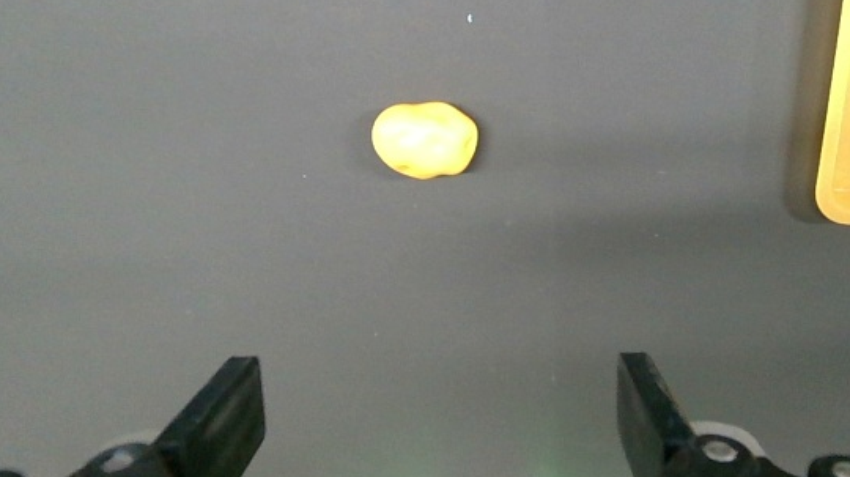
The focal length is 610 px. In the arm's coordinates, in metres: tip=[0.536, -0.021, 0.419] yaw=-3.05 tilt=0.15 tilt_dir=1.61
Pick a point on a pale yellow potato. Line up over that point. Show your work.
Pale yellow potato: at (424, 140)
Spot straight below the gripper: (471, 129)
Offset right in the picture ≈ -0.040 m
Offset up in the picture ≈ -0.005 m
Picture right, in the arm's axes = (cos(yaw), sin(yaw)) = (cos(-3.05), sin(-3.05)) = (-0.996, -0.091)
Picture up, in the arm's axes = (-sin(yaw), cos(yaw)) = (0.091, -0.996)
Move = offset right × picture right + offset up × picture up = -0.040 × (-0.996, -0.091) + (-0.005) × (0.091, -0.996) = (0.039, 0.009) m
Target = tip + move = (0.536, -0.021) + (0.039, 0.009) = (0.575, -0.012) m
Length of the move = √(0.039² + 0.009²) = 0.040 m
Lined up before moving (within 0.02 m)? 0.040 ≥ 0.02, so no
